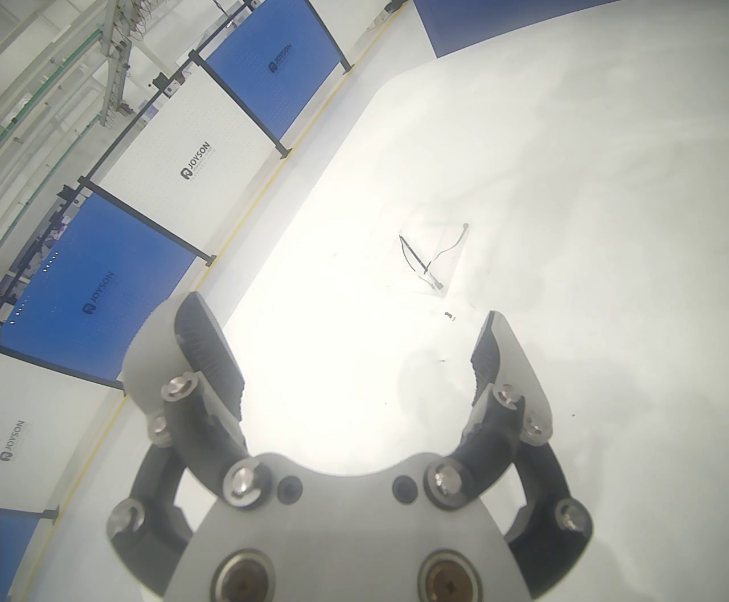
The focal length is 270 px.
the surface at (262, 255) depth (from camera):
220 centimeters
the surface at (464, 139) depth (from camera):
36 centimeters
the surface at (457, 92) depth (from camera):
43 centimeters
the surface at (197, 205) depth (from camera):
265 centimeters
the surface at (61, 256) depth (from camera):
201 centimeters
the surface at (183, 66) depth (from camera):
228 centimeters
